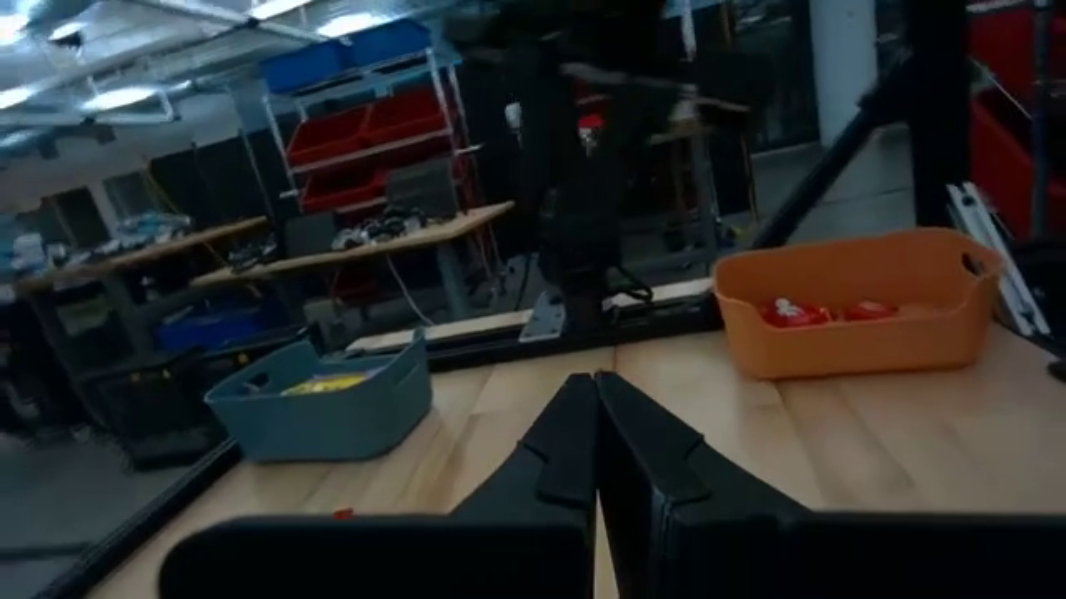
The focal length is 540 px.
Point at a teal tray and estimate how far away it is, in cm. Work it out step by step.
Position in the image: (350, 423)
Endpoints: (213, 410), (430, 391)
Apparent size = √((430 - 213)² + (410 - 391)²) = 218 px
Physical size ≈ 20.4 cm
Distance from the camera = focal length × physical size / apparent size = 540 × 20.4 / 218 = 50.5 cm
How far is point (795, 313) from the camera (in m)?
0.488
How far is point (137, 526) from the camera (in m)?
0.449
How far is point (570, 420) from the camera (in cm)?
8.1
